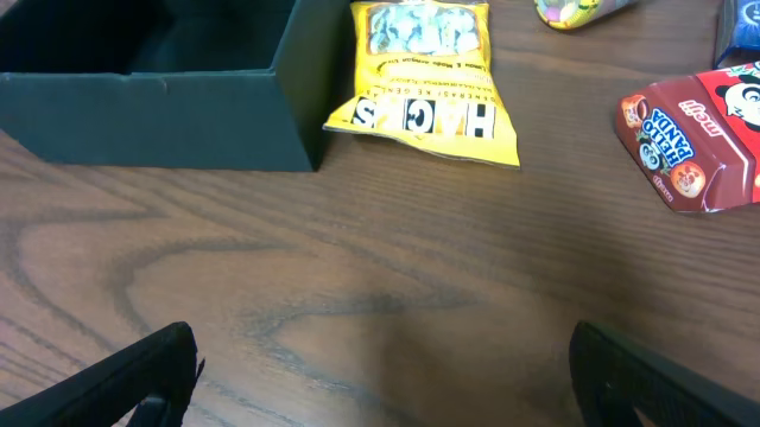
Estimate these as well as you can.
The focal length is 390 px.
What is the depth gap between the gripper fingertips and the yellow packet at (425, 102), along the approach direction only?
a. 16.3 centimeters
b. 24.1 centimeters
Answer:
a
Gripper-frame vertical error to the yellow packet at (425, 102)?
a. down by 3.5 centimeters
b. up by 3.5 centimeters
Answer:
b
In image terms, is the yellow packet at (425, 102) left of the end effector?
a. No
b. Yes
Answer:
a
